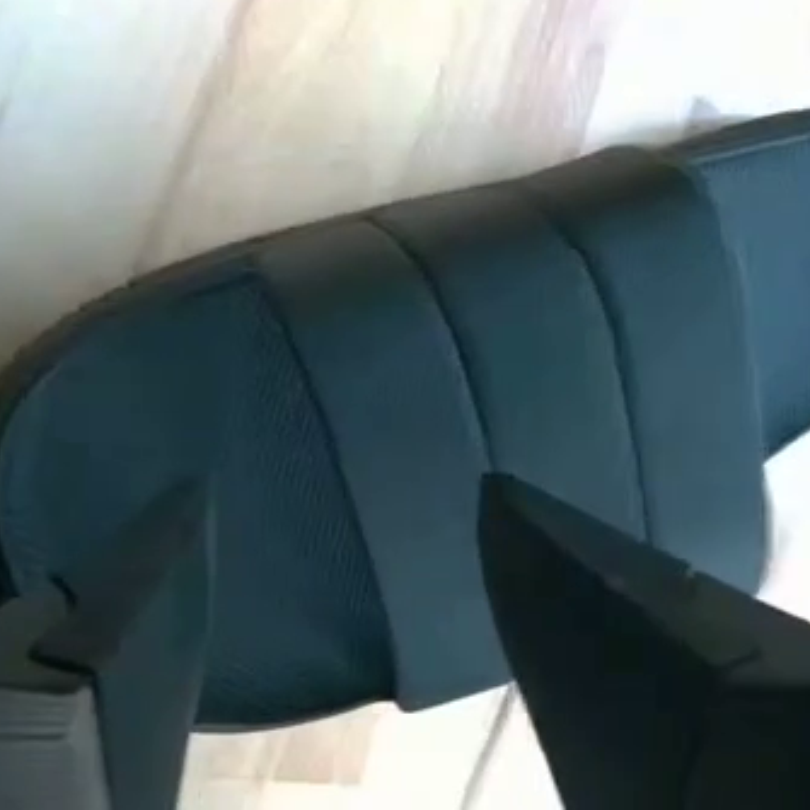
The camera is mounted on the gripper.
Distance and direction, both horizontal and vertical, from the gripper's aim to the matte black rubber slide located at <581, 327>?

Right 45 millimeters, up 10 millimeters.

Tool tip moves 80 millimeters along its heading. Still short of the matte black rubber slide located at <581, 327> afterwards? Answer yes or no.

No.

